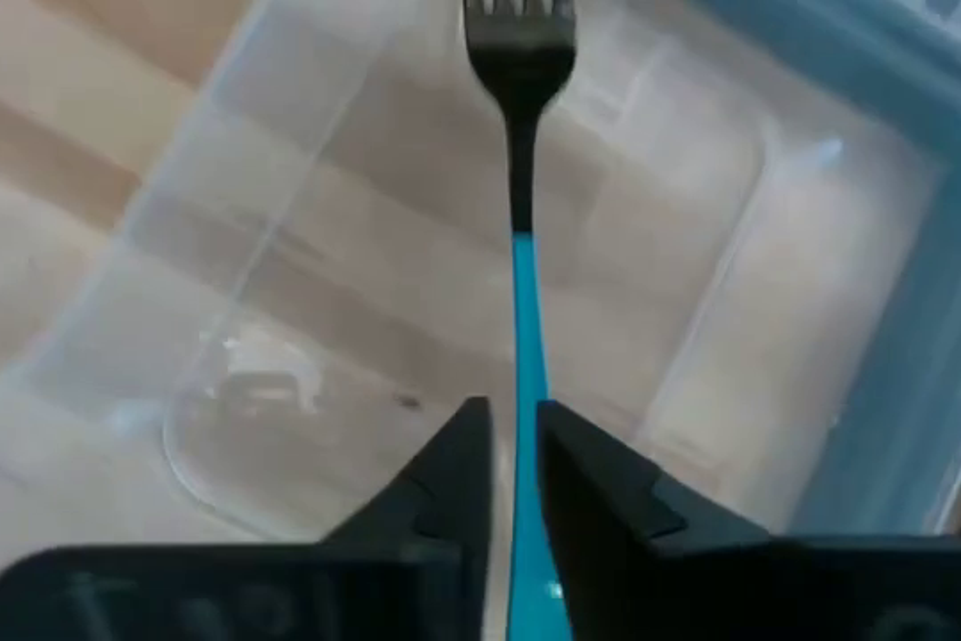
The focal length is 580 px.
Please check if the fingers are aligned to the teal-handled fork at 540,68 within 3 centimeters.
No.
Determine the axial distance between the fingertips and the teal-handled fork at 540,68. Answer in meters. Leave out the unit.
0.042
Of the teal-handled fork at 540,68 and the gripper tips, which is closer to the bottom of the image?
The gripper tips.
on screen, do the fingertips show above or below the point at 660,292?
Below.
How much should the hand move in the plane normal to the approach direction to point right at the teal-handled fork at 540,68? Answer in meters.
right 0.006, then up 0.063
